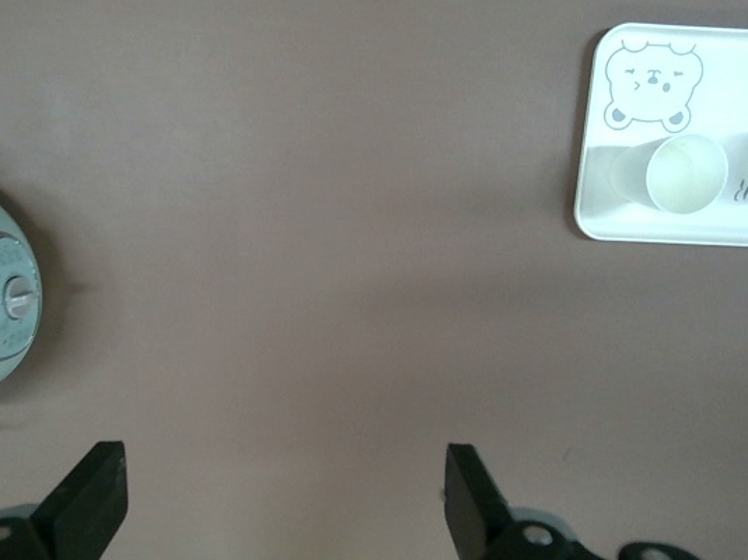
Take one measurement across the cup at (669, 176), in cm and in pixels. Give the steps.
Physical size ~ 7.3 cm
Opposite edges: (669, 137), (669, 212)
Size in pixels = 212 - 137 = 75 px
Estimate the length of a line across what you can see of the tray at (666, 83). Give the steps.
Physical size ~ 22.3 cm
Opposite edges: (668, 243), (677, 27)
Size in pixels = sqrt((677 - 668)**2 + (243 - 27)**2) = 216 px
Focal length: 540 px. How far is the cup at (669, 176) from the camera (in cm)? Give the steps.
Depth = focal length * physical size / size in pixels = 540 * 7.3 / 75 = 52.6 cm
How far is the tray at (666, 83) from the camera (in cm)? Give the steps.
Depth = focal length * physical size / size in pixels = 540 * 22.3 / 216 = 55.8 cm
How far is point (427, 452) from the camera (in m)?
0.635
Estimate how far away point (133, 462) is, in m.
0.632
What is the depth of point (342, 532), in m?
0.652
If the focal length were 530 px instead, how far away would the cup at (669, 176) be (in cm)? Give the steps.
Depth = focal length * physical size / size in pixels = 530 * 7.3 / 75 = 51.6 cm
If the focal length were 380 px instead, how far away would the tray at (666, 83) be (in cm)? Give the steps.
Depth = focal length * physical size / size in pixels = 380 * 22.3 / 216 = 39.2 cm
